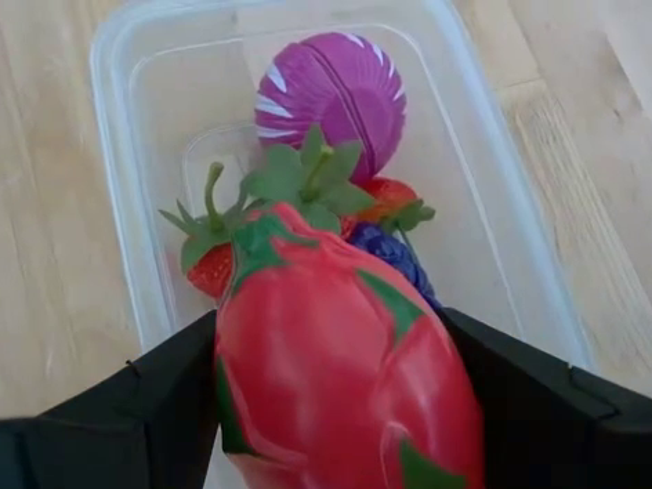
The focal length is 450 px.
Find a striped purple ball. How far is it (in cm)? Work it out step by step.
Pixel: (330, 84)
Endpoints: (267, 72), (402, 127)
Size in the image = √((402 - 267)² + (127 - 72)²) = 146 px
Actual size ≈ 5.0 cm
Distance from the camera = focal length × actual size / size in the image = 450 × 5.0 / 146 = 15.4 cm
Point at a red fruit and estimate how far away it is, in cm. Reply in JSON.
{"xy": [351, 416], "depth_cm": 6.6}
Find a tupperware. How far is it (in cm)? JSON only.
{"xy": [183, 53], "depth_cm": 19.2}
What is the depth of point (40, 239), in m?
0.166
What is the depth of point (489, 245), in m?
0.194
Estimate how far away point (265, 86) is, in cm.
15.0
